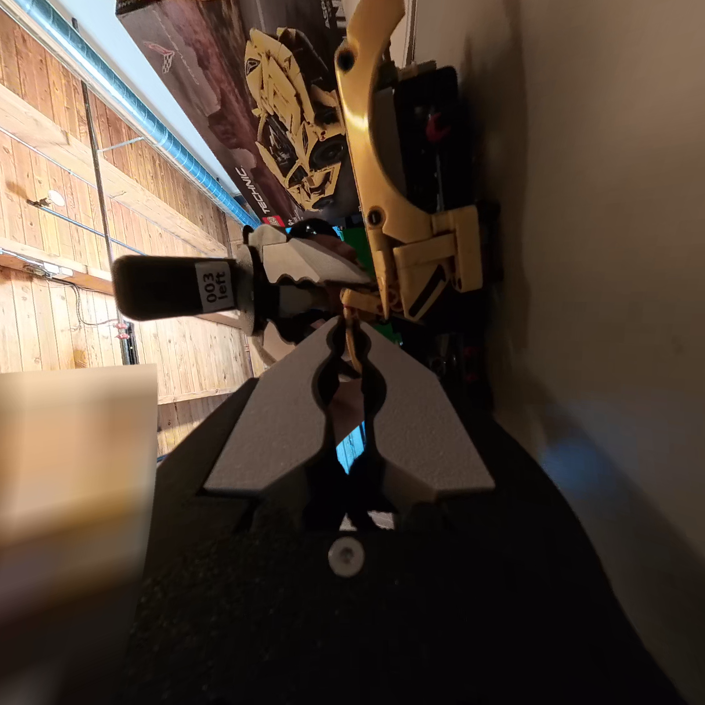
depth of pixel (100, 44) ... 304 cm
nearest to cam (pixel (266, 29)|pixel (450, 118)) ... Pixel (450, 118)
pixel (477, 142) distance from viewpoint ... 11 cm
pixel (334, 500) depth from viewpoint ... 9 cm
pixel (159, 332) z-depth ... 372 cm
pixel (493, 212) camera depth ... 11 cm
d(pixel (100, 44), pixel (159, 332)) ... 300 cm
